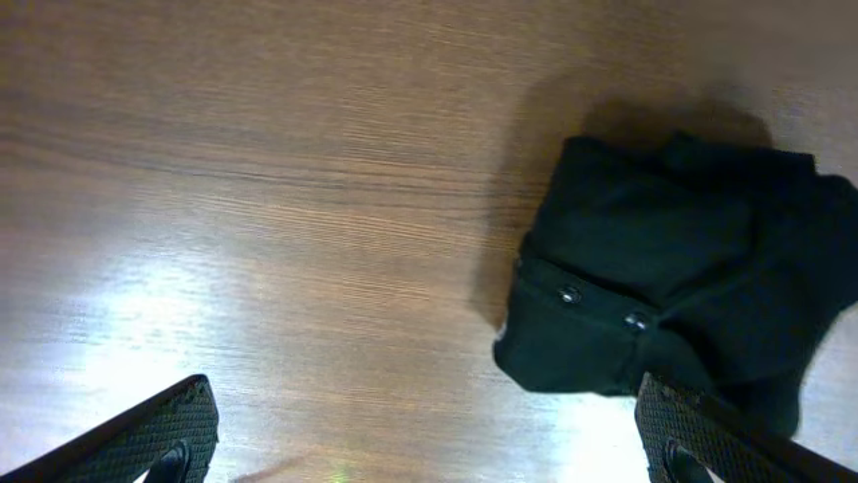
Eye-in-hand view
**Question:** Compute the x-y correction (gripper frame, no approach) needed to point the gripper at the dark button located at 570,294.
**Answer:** 8.6 centimeters to the right; 7.3 centimeters down

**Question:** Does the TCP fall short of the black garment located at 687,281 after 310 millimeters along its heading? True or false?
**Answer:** False

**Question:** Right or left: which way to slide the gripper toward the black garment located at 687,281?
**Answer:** Right

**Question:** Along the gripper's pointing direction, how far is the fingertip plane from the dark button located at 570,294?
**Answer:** 15.4 centimeters

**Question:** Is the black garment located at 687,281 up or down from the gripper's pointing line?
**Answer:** Down

